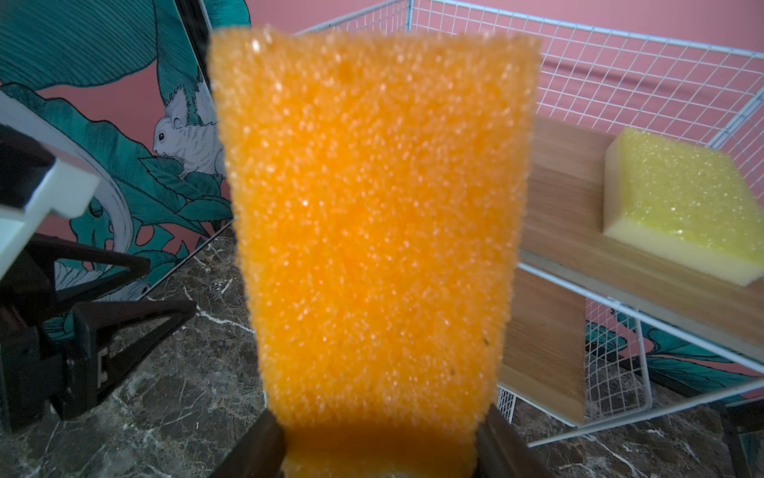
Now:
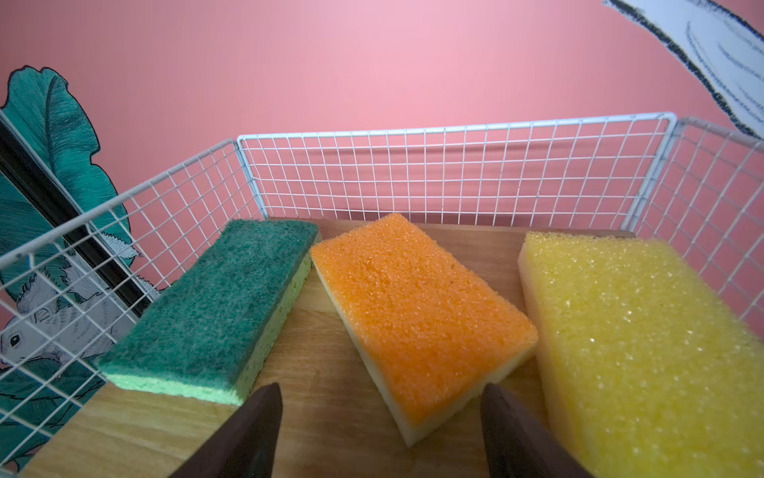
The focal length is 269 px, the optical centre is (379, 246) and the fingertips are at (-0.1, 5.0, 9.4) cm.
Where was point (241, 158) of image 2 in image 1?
[408, 16]
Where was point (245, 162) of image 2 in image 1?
[410, 21]
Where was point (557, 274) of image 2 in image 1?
[643, 157]
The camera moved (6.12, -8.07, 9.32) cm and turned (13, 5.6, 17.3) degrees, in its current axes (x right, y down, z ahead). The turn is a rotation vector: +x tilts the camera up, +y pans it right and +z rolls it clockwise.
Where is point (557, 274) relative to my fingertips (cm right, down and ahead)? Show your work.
Same point in image 1: (643, 157)
Lens distortion: small
Corrected for the turn = (643, 157) rotated by (-13, -5.6, -17.3) degrees = (557, 165)
Shift in y = 165 - 274 = -109 px
Pixels from centre = 165 - 246 = -81 px
Depth = (focal length × move down - pixels from centre × move ahead) / shift = (269 × (-8.07) - (-81) × 9.32) / (-109) = (-2170.83 - (-754.92)) / (-109) = -1415.91 / (-109) = 13.0 cm
Right of the camera ≈ 8.6 cm
Down from the camera ≈ 1.2 cm
Offset = (right, down, depth) - fingertips = (8.6, 1.2, 13.0) - (-0.1, 5.0, 9.4) = (8.7, -3.8, 3.6) cm
If I closed now, would that point be between the fingertips? no
